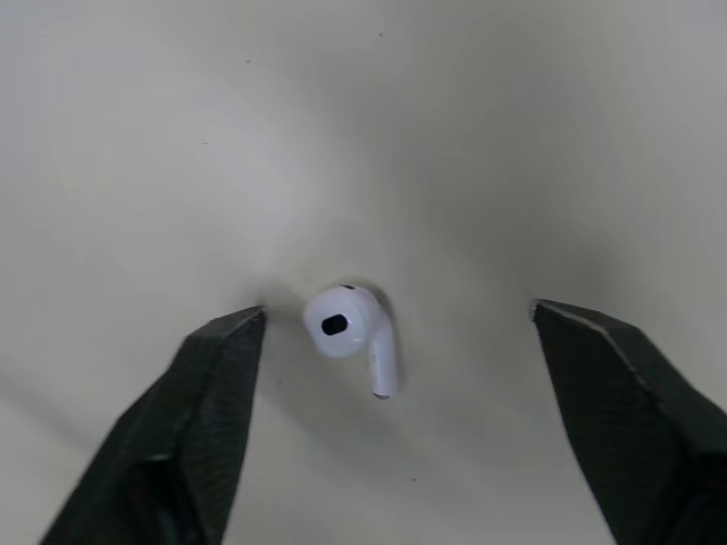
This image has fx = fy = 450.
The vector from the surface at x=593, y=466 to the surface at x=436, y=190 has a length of 67 millimeters.
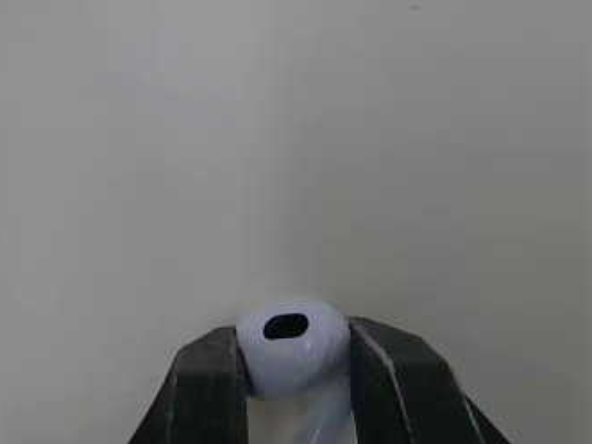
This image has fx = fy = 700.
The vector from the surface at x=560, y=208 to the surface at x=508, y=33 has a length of 29 millimeters.
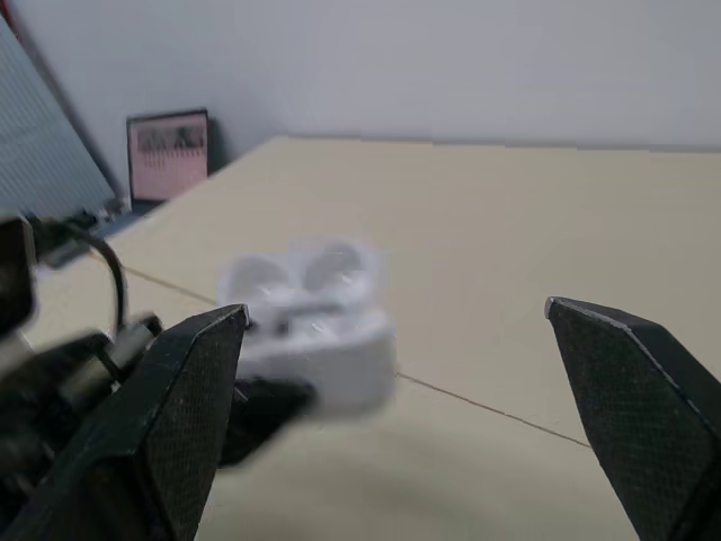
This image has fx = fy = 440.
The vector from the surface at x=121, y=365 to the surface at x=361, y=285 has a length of 98 millimeters.
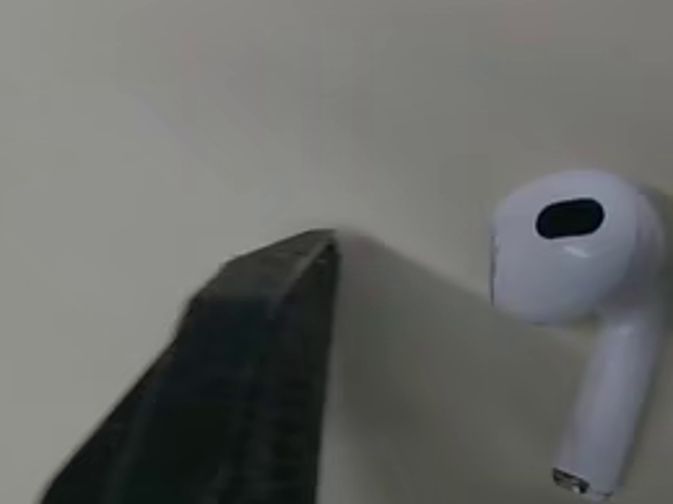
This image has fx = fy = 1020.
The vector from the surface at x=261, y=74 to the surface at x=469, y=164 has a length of 27 millimeters.
